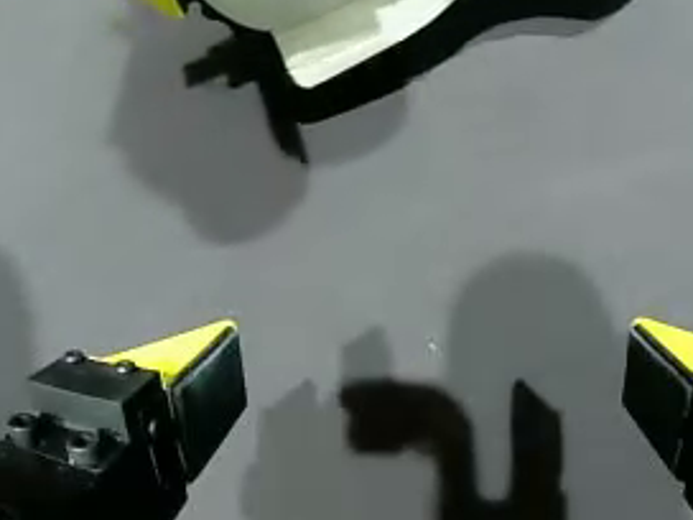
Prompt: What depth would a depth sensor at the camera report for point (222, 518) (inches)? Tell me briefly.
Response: The camera is separated from point (222, 518) by 9.0 inches.

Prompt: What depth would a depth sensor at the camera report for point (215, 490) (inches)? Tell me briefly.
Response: The camera is separated from point (215, 490) by 9.2 inches.

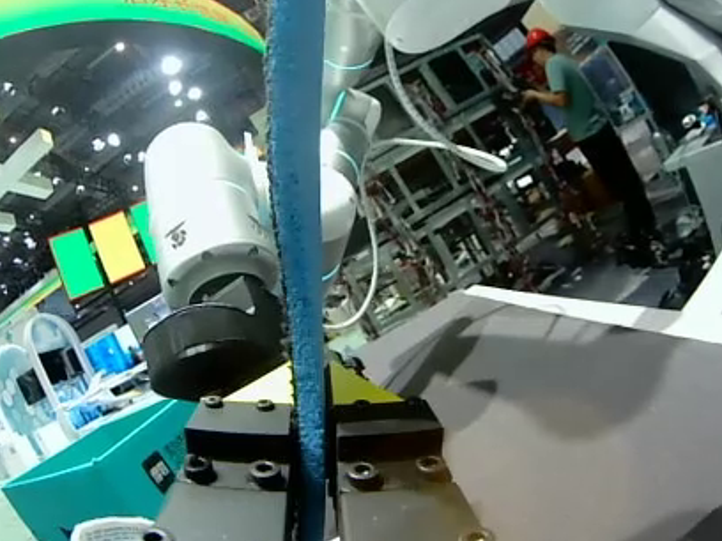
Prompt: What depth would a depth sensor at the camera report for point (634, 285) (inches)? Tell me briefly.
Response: The camera is separated from point (634, 285) by 65.6 inches.

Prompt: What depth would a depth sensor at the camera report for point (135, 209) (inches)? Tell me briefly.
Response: The camera is separated from point (135, 209) by 260.8 inches.

